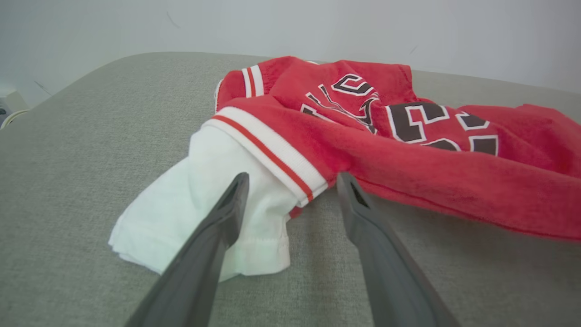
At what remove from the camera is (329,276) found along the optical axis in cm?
12.6

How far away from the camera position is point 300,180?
11.6cm

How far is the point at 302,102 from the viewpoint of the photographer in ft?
0.501

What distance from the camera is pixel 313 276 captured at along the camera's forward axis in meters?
0.126

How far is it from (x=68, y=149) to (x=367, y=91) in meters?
0.265

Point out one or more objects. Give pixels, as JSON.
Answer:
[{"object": "white sleeve", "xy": [200, 195]}]

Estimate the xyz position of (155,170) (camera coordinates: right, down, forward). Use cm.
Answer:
(-10.3, -0.2, 16.5)

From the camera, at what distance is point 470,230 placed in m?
0.147

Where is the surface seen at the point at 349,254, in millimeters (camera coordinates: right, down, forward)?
(36, 50, 134)

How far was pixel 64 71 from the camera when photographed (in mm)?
532

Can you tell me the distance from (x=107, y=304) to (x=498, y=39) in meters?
0.800

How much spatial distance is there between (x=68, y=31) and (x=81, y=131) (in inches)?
20.40

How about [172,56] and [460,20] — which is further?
[460,20]

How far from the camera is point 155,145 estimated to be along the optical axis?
0.182 metres

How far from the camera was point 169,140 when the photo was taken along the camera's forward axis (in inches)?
7.37

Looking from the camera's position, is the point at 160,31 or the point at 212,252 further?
the point at 160,31

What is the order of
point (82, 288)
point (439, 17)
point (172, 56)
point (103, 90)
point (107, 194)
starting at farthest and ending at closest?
1. point (439, 17)
2. point (172, 56)
3. point (103, 90)
4. point (107, 194)
5. point (82, 288)

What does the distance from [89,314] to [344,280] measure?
13.8cm
